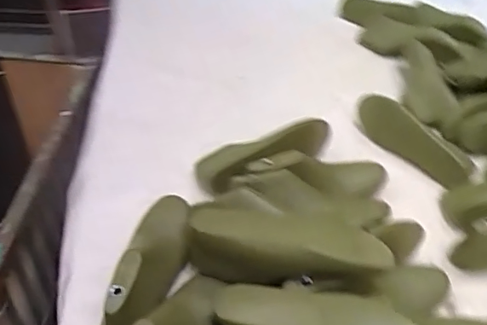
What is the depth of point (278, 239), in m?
0.616
